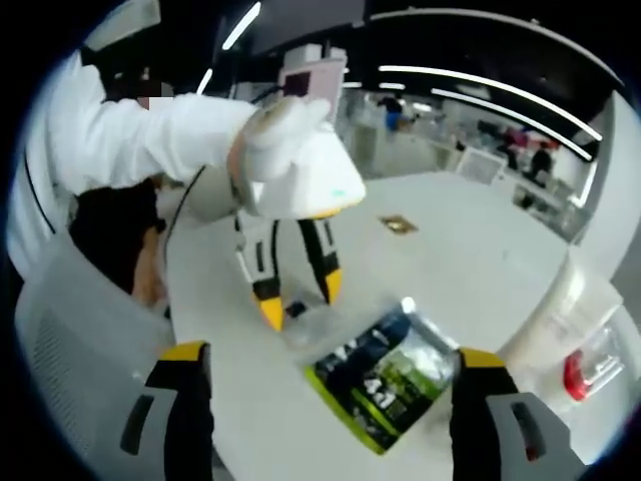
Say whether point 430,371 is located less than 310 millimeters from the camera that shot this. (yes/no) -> Yes.
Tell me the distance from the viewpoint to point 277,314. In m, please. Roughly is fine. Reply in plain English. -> In this image, the depth of point 277,314 is roughly 0.20 meters.
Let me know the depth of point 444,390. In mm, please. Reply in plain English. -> The range from the camera to point 444,390 is 166 millimeters.
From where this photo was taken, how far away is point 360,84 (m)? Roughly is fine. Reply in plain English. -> Seen from the camera, point 360,84 lies at a depth of 3.23 meters.
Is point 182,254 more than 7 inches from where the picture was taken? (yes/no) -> Yes.
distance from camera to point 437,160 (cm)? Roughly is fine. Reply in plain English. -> The estimated depth of point 437,160 from the camera is 220 centimeters.
